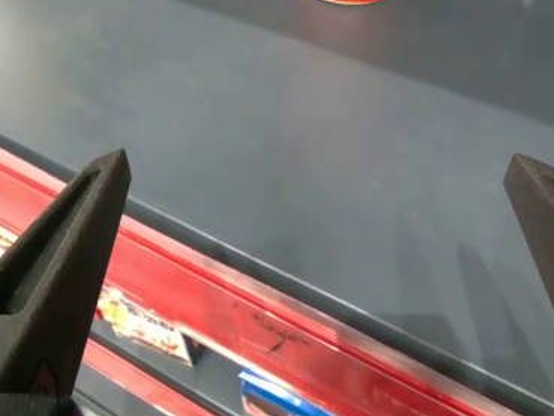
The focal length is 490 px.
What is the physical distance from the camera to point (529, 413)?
0.589 feet

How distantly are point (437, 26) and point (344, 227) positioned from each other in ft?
0.510

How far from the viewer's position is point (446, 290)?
0.201 m

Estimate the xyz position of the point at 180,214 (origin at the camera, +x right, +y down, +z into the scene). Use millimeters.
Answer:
(-44, 3, 226)

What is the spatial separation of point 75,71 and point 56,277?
0.232m

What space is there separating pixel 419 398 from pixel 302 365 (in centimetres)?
5.2

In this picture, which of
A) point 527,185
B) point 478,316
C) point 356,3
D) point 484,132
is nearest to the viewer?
point 527,185

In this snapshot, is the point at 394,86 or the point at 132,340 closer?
the point at 394,86

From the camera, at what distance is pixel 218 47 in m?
0.286

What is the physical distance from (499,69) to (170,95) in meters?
0.184

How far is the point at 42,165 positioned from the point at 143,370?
1.301 feet

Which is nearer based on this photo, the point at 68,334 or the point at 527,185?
the point at 68,334

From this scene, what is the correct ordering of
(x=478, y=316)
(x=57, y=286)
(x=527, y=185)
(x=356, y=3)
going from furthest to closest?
(x=356, y=3) → (x=478, y=316) → (x=527, y=185) → (x=57, y=286)

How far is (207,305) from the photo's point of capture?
22.8cm

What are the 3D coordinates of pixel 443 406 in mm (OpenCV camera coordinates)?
(64, 76, 188)

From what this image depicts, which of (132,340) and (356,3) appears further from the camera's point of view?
(132,340)

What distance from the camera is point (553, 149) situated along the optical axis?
0.237 meters

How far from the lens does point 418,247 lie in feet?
0.695

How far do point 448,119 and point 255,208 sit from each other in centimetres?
11.1

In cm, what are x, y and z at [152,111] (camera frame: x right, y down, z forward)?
(-6.7, -5.2, 26.1)

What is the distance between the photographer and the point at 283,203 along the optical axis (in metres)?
0.226

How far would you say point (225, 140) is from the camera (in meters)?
0.248

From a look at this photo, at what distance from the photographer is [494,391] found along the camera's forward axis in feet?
0.598
